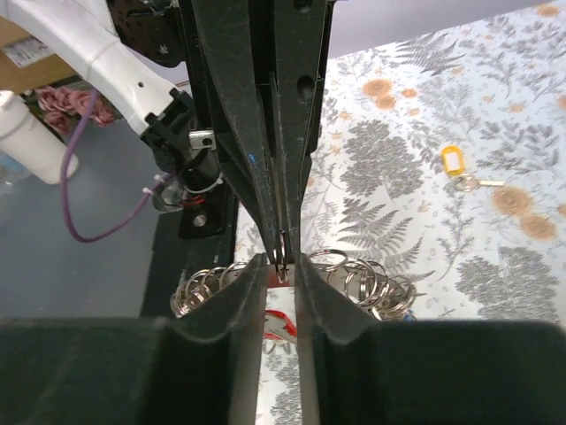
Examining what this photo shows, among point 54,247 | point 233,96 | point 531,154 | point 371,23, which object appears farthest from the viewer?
point 371,23

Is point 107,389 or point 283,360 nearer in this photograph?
point 107,389

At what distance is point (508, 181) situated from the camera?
0.41 m

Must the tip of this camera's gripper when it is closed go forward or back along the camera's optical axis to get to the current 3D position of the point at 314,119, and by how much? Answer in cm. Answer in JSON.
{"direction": "forward", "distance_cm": 4.7}

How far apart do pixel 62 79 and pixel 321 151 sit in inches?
27.53

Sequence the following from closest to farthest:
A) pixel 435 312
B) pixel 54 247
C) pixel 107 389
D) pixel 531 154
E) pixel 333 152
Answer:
pixel 107 389, pixel 435 312, pixel 531 154, pixel 333 152, pixel 54 247

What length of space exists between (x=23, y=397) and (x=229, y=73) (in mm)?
139

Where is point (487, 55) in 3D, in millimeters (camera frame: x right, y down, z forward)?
(320, -252, 538)

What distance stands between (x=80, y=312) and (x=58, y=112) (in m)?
0.47

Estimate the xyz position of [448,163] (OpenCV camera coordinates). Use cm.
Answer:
(21.2, -6.8, 44.2)

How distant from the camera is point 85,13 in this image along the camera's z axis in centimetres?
37.7

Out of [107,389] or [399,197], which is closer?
[107,389]

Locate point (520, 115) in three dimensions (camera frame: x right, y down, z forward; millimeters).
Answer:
(314, -133, 455)

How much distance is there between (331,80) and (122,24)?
0.41 meters

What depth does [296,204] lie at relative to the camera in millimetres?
158

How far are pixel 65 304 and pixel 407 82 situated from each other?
61.4cm

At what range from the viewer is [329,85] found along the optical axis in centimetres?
60.4

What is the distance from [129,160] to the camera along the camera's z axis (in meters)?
0.65

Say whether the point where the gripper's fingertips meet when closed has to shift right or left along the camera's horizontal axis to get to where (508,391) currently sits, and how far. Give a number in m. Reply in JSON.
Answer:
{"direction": "right", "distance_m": 0.021}

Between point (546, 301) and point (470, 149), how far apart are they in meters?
0.21

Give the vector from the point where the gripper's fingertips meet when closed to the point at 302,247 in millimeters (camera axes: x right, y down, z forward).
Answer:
(26, 19, 284)

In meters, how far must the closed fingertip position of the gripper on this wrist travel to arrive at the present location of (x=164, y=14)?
0.20

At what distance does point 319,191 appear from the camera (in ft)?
1.56

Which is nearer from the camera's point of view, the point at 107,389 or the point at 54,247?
the point at 107,389

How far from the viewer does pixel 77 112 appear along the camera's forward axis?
0.72 m

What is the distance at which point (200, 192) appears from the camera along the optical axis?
20.32 inches

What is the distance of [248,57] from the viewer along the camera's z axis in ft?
0.47
